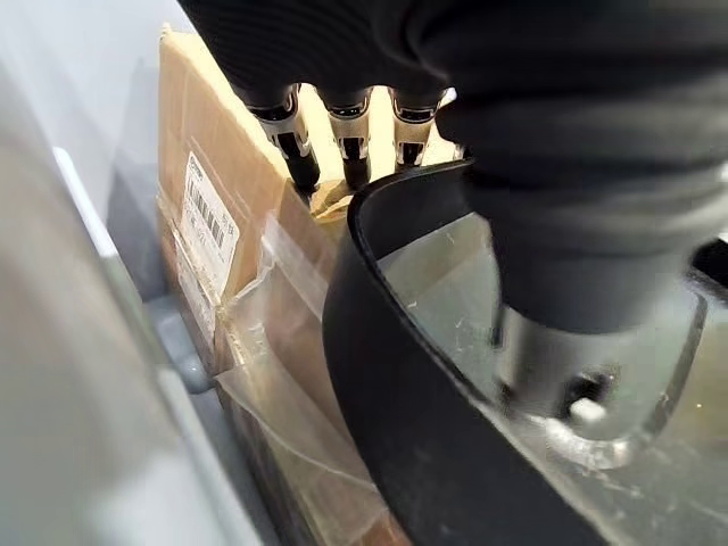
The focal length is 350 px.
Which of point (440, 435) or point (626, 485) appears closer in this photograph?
point (440, 435)

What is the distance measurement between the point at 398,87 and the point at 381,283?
1.92 inches

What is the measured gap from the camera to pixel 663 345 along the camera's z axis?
15.6cm

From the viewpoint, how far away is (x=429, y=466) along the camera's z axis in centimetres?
6.8

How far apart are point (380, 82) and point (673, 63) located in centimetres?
6.1

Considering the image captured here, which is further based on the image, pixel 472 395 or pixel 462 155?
pixel 462 155

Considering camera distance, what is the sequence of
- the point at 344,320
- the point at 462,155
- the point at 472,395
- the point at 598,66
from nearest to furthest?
the point at 598,66, the point at 472,395, the point at 344,320, the point at 462,155

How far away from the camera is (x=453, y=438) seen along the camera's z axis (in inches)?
2.56

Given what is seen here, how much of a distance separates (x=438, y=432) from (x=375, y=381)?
0.019 m

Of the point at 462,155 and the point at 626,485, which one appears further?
the point at 462,155

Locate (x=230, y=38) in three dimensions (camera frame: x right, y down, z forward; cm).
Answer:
(-2.9, -5.3, 7.4)

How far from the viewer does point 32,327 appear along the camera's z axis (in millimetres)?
130

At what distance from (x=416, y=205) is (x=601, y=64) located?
0.356ft

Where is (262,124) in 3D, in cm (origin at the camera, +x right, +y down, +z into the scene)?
(-3.9, -6.0, 12.7)

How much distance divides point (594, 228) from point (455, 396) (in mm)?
35

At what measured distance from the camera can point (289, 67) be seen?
3.16 inches

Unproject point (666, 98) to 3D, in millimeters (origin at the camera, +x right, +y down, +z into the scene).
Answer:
(32, -21, 39)

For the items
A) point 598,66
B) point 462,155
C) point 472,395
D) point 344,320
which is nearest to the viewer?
point 598,66

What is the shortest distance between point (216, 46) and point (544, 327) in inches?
3.51

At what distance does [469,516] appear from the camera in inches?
2.49

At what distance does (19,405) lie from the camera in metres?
0.105

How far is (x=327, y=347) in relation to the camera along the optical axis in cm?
9.9

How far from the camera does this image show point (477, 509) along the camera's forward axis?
6.2cm
